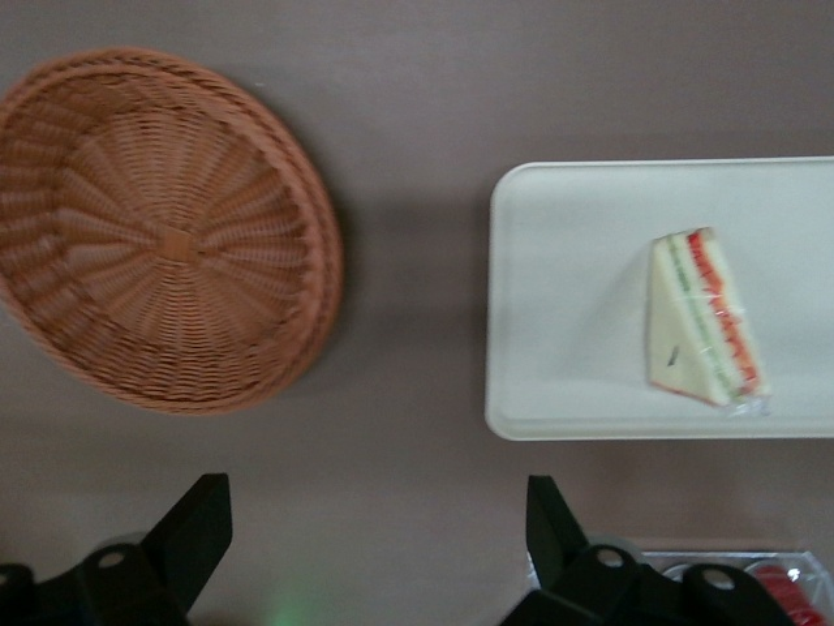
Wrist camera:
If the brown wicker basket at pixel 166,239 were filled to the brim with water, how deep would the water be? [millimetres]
48 mm.
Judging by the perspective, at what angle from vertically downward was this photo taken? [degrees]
22 deg.
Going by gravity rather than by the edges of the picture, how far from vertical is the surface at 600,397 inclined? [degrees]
90 deg.
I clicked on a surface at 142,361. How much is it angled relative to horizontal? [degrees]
54 deg.
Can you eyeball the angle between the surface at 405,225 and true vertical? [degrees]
90 deg.
